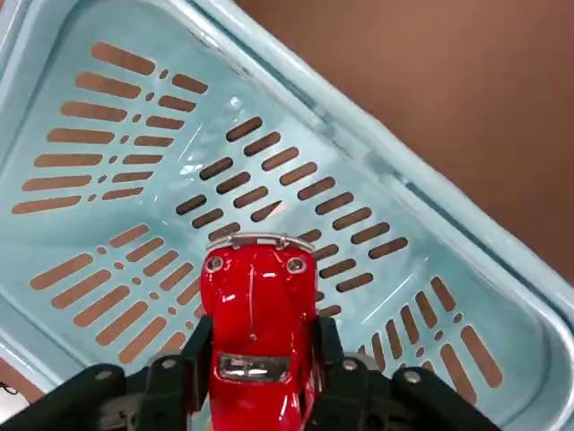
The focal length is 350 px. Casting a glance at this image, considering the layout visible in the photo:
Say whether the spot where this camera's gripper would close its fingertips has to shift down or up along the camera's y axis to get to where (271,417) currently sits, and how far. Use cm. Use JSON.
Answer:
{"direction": "down", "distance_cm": 1.9}

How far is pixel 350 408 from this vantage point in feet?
0.264

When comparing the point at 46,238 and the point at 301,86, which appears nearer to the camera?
the point at 301,86

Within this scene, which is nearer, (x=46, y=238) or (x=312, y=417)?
(x=312, y=417)

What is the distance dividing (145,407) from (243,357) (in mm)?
47

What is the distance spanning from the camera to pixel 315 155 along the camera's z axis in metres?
0.316

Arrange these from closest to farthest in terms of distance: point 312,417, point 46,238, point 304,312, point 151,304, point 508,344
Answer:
point 312,417 → point 304,312 → point 508,344 → point 46,238 → point 151,304

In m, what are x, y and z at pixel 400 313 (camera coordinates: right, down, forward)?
(0.100, 0.083, 0.309)

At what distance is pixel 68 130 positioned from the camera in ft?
0.685

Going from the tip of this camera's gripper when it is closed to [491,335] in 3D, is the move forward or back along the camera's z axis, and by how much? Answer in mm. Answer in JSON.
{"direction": "forward", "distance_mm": 50}

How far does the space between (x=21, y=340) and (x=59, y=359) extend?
0.023 m

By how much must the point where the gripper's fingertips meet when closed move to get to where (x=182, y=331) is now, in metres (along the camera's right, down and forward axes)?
(-0.075, 0.037, 0.118)

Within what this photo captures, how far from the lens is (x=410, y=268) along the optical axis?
12.70 inches

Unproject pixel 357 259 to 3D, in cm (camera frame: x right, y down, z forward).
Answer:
(6.5, 3.7, 33.1)

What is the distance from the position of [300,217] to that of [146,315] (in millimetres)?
157

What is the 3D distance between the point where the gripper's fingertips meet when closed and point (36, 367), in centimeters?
14.8

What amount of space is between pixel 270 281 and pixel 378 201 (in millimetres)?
208

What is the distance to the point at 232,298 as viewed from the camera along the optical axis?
129mm

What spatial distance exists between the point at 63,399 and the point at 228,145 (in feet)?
0.866

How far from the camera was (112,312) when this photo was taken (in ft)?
0.816

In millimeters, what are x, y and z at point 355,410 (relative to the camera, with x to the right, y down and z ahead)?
(15, 44, 80)

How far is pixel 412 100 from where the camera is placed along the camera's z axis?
11.55 inches

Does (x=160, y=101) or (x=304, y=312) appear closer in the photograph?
(x=304, y=312)

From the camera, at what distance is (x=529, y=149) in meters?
0.285

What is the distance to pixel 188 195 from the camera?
0.346 m

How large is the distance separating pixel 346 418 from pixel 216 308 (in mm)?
68

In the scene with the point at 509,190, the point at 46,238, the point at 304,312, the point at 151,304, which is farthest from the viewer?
the point at 509,190
